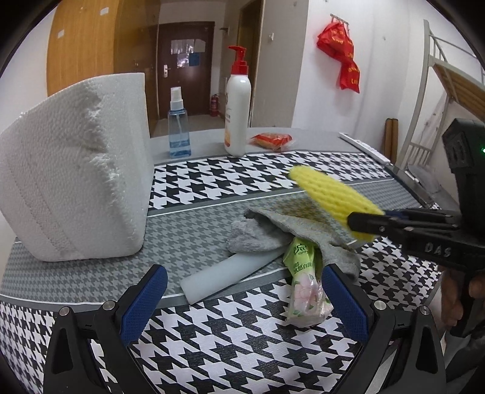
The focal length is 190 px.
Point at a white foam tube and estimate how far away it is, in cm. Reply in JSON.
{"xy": [209, 281], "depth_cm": 14.2}
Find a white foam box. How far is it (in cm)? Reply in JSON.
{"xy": [103, 181], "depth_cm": 10.2}
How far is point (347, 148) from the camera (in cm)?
44.8
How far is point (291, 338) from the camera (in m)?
0.118
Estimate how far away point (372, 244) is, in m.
0.193
